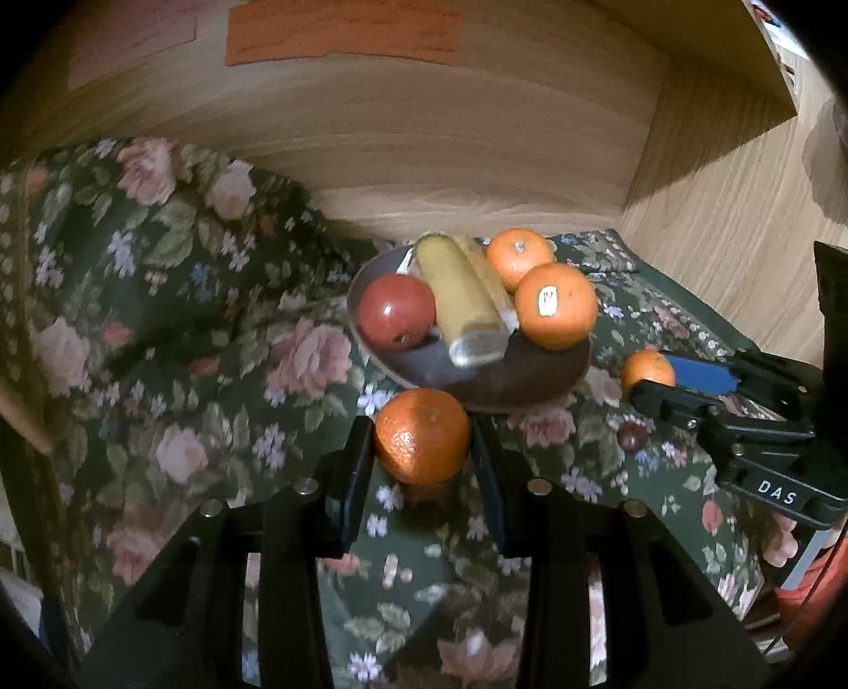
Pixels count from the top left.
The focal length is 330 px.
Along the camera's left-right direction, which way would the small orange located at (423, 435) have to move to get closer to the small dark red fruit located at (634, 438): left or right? Right.
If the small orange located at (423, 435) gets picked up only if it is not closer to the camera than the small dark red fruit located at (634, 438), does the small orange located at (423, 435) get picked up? No.
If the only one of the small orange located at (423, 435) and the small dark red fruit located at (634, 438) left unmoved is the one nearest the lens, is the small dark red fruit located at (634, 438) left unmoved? No.
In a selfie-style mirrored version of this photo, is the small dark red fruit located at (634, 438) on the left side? Yes.
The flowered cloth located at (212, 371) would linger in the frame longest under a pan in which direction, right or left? Left.
